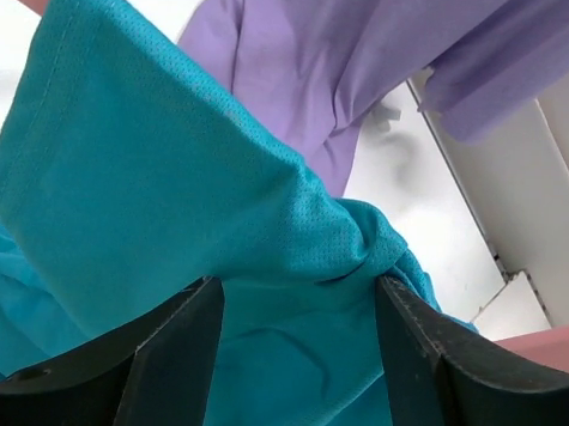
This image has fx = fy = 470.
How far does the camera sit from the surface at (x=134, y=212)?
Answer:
~15.5 centimetres.
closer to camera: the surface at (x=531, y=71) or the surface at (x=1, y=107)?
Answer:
The surface at (x=1, y=107).
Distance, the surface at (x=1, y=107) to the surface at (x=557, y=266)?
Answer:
~77.1 centimetres.
